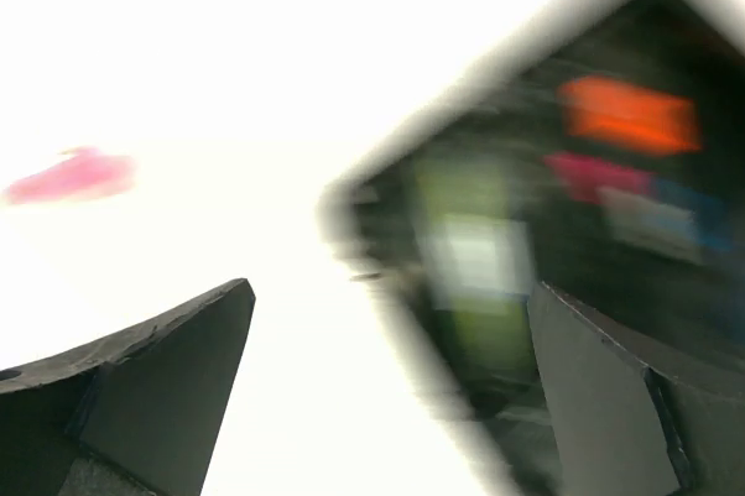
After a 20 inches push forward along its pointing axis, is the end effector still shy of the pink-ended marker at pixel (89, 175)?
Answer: nope
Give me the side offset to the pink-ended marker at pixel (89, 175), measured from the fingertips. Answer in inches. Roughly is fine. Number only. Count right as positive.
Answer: -10
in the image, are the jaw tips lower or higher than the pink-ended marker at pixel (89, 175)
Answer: lower
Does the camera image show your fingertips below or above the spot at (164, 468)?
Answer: above
